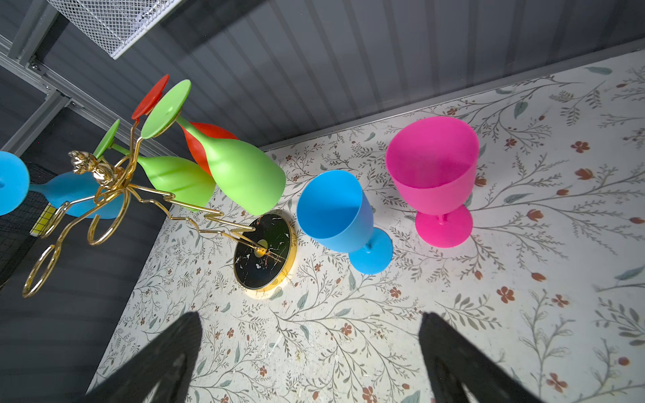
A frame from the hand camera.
what is distance of the spot at pixel [348, 76] to the camera
[A] 470 mm
[B] 973 mm
Answer: A
depth of the spot at pixel [196, 160]
[A] 1552 mm
[B] 761 mm
[C] 373 mm
[D] 3167 mm
Answer: C
what depth is the spot at pixel [245, 264] at
[A] 245 mm
[B] 125 mm
[C] 478 mm
[D] 934 mm
Answer: C
the depth at the spot at pixel [401, 95]?
[A] 892 mm
[B] 266 mm
[C] 487 mm
[D] 1633 mm
Answer: C
